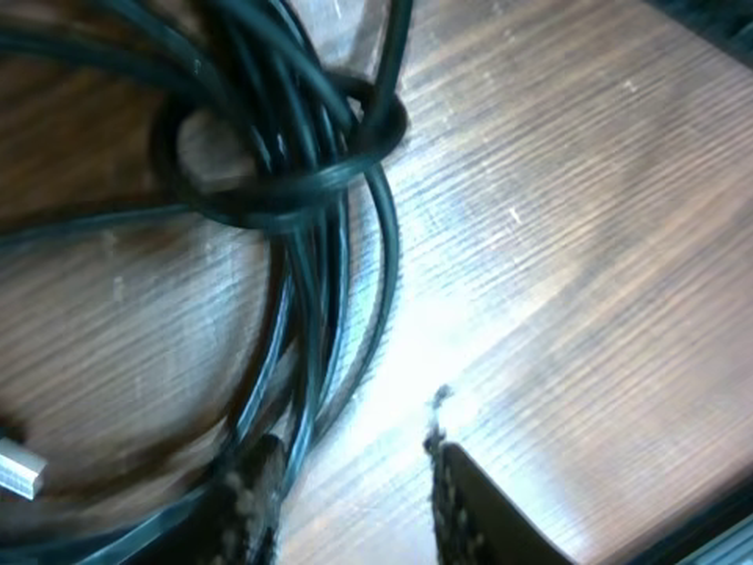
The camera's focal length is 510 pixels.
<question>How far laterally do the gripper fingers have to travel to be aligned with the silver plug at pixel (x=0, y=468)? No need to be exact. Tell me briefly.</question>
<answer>0.08 m left, approximately.</answer>
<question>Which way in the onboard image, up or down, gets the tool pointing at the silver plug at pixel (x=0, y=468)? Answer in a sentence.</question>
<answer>Head down to aim at the silver plug at pixel (x=0, y=468).</answer>
